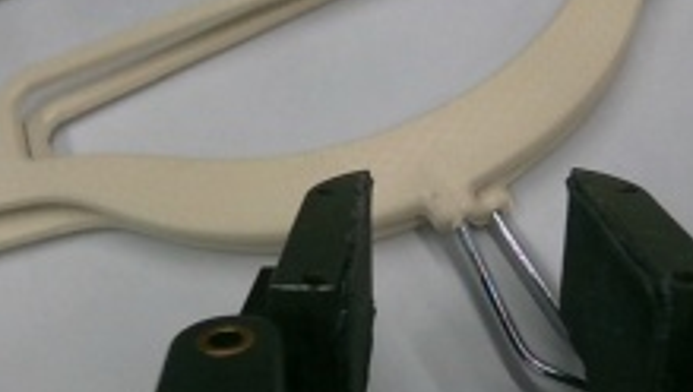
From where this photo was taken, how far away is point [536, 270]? 119 millimetres.
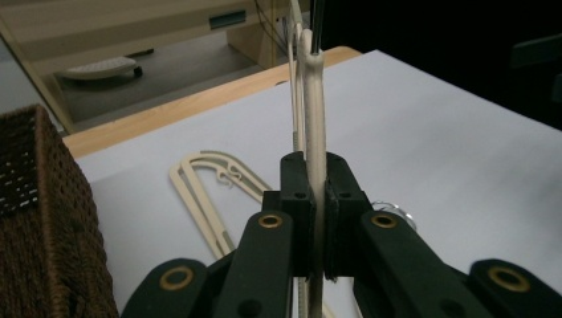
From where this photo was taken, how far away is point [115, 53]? 1289 millimetres.
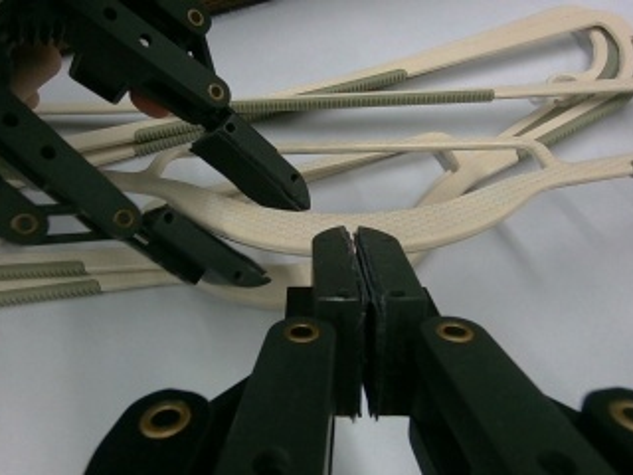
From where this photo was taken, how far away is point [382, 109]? 235 millimetres.
